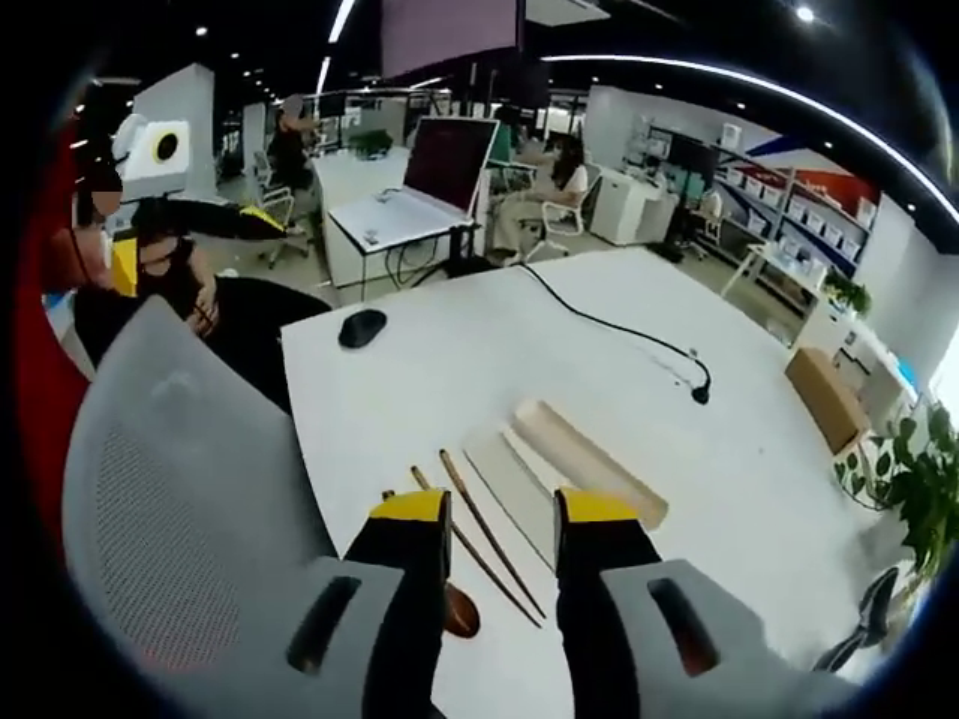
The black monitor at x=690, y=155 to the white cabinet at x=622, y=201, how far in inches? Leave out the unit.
51
